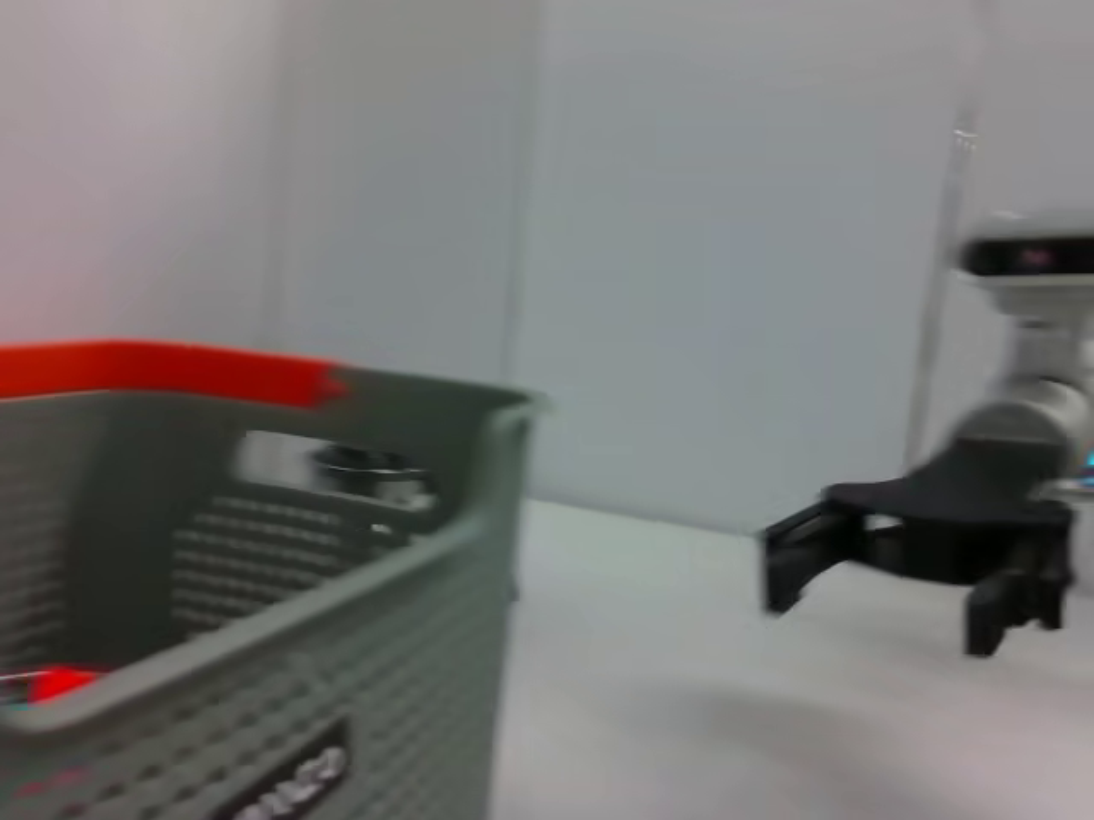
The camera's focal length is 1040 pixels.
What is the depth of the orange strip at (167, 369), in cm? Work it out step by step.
Actual size ≈ 2.3 cm
Opposite edges: (167, 390), (169, 344)
Size in the image = √((169 - 167)² + (390 - 344)²) = 46 px
Depth = focal length · actual size / size in the image = 1040 · 2.3 / 46 = 52.0 cm
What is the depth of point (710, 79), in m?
0.91
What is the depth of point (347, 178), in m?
0.74
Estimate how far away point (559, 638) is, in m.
0.69
